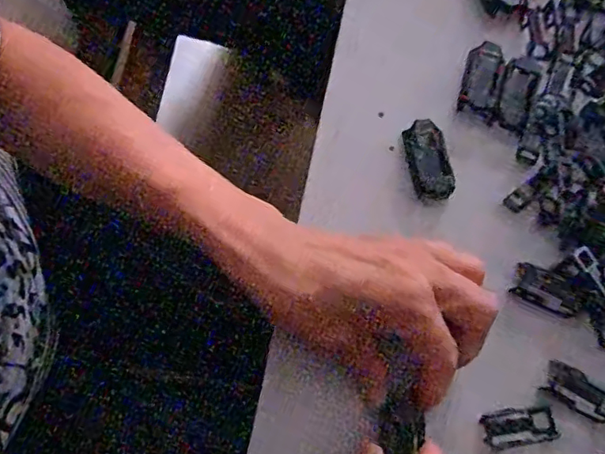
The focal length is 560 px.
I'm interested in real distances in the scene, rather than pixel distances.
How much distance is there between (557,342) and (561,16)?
21.7 centimetres

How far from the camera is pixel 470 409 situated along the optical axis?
31.5 cm

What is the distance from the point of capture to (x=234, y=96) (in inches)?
26.48

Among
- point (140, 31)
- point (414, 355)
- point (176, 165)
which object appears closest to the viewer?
point (414, 355)

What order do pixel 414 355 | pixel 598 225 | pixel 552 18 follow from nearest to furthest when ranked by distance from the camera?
pixel 414 355 < pixel 598 225 < pixel 552 18

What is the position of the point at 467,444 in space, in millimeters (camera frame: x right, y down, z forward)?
(91, 120, 312)

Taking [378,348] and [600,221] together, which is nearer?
[378,348]

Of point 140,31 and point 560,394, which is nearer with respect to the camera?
point 560,394

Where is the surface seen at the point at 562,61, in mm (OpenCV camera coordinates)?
(170, -109, 375)

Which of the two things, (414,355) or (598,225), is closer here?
(414,355)

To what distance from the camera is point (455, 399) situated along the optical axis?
0.315 meters

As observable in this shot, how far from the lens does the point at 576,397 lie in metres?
0.318

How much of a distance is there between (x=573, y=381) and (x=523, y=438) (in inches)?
1.70

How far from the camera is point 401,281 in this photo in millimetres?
262

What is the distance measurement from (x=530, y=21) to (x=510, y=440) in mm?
266

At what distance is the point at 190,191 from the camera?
0.293 metres

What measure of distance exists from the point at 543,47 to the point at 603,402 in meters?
0.224

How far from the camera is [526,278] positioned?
33.3cm

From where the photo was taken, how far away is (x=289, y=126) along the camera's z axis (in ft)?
2.244

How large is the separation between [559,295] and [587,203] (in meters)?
0.060

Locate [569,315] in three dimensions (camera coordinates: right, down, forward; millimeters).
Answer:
(152, 50, 326)

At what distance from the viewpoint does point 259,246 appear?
0.906ft

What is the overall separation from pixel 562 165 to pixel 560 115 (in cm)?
3.4
